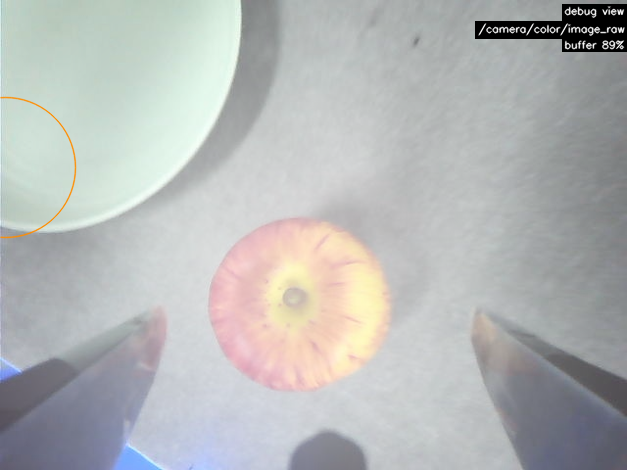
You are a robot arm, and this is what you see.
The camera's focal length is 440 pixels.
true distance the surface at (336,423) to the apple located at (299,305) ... 88 mm.
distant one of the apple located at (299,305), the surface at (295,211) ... The surface at (295,211).
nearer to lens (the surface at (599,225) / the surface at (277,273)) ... The surface at (277,273).
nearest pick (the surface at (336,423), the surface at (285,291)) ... The surface at (285,291).
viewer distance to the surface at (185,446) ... 229 mm.
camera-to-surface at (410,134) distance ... 220 mm.
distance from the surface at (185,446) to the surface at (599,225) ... 230 mm.
